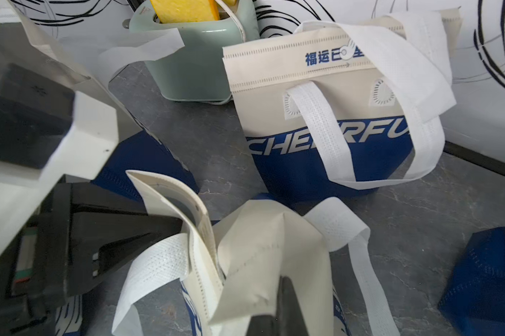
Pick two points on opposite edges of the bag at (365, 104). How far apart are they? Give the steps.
Physical size ~ 17.3 cm
Edges: (239, 119), (452, 94)
Size in the image = sqrt((452 - 239)**2 + (119 - 94)**2) = 214 px
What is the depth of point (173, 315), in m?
0.35
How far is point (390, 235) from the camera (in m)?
0.37
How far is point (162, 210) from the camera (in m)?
0.19
